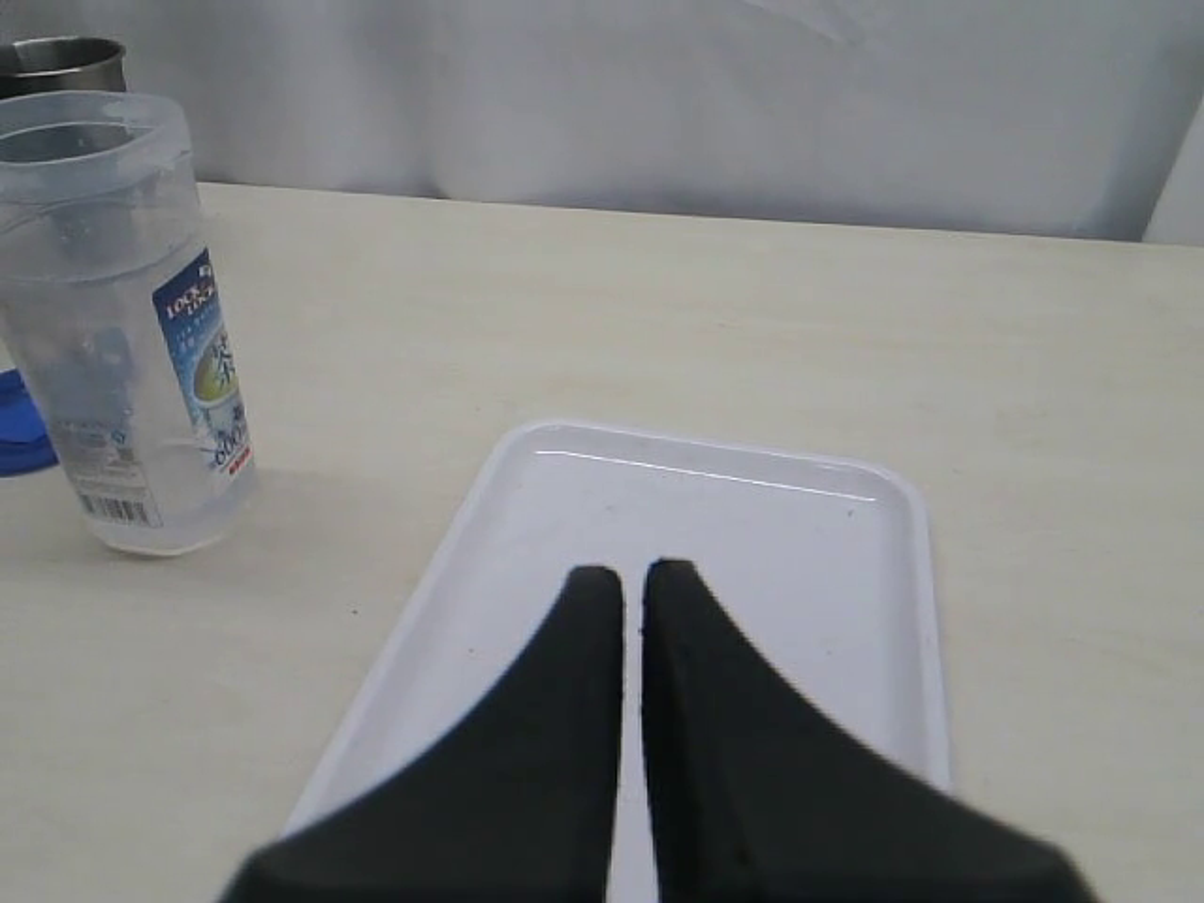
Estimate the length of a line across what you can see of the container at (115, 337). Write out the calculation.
Real size ≈ 18.4 cm
Opposite edges: (65, 93), (159, 554)
Size in pixels = √((159 - 65)² + (554 - 93)²) = 470 px
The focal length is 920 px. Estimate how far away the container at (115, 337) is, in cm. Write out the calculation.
Depth = focal length × real size / size in pixels = 920 × 18.4 / 470 = 36.0 cm
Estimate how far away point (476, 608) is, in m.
0.382
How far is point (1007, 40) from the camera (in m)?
0.647
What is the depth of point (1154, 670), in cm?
36.4
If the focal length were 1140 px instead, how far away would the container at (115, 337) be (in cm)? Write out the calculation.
Depth = focal length × real size / size in pixels = 1140 × 18.4 / 470 = 44.6 cm
